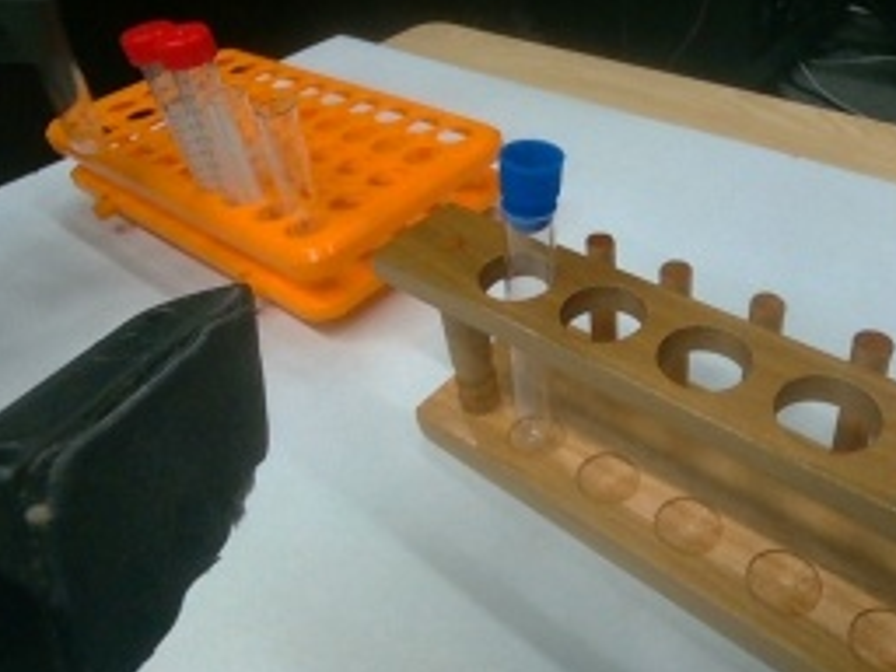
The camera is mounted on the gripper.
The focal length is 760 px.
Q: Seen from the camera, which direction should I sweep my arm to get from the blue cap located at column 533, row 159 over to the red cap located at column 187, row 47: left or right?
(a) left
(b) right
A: (a) left
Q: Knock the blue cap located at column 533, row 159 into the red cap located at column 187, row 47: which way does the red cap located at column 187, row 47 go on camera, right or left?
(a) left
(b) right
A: (a) left
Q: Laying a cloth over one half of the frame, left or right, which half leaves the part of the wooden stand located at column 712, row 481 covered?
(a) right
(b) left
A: (a) right
